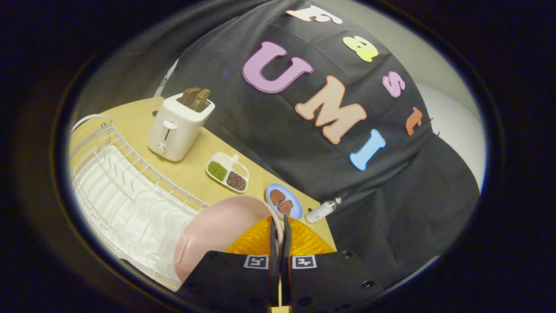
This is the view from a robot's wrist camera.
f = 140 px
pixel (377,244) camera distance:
67.0 centimeters
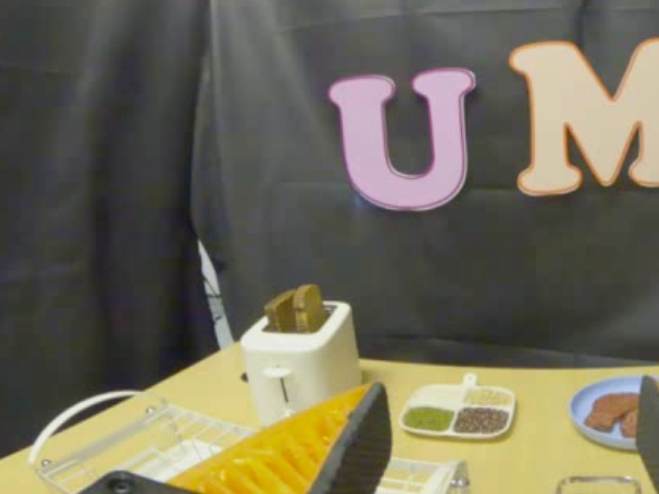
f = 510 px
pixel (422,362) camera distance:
108.0 centimeters
